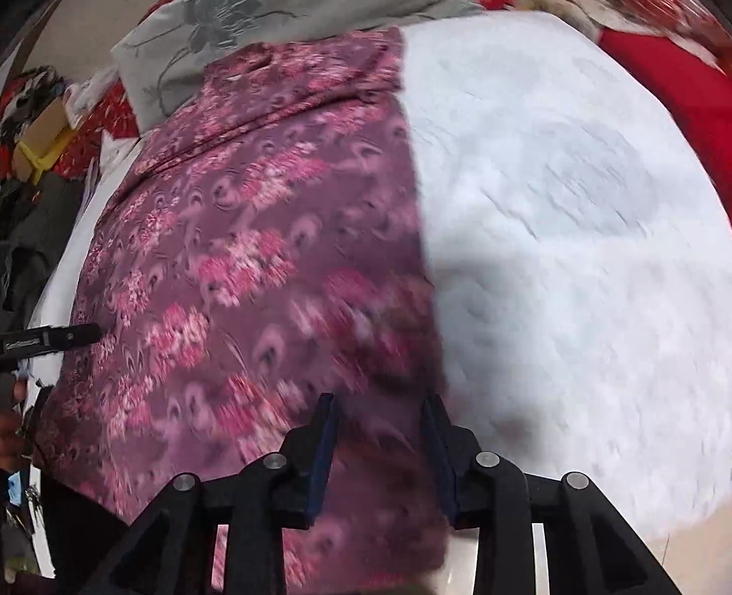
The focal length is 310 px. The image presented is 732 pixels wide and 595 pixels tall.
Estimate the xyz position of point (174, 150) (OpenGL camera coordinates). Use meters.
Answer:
(-0.212, 0.166, -0.269)

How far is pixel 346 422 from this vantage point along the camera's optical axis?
0.416 feet

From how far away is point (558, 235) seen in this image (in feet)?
0.415

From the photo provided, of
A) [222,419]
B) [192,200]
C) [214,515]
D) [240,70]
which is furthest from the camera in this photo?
[240,70]

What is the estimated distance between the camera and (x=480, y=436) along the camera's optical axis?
4.43 inches

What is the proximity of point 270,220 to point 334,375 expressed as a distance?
0.106m

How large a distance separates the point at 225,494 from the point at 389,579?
9.4 centimetres

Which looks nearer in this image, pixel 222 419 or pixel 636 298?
pixel 636 298

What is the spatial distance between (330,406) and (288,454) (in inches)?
1.22

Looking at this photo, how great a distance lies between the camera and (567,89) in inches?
6.01

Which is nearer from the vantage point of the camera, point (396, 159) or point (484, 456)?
point (484, 456)

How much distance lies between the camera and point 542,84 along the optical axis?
0.162m

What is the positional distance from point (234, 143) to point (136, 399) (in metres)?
0.233

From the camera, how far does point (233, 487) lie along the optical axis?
0.069 m

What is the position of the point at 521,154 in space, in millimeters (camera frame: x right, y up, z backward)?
(86, 82, -146)

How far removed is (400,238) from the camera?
5.93 inches

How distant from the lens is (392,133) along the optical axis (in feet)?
0.599
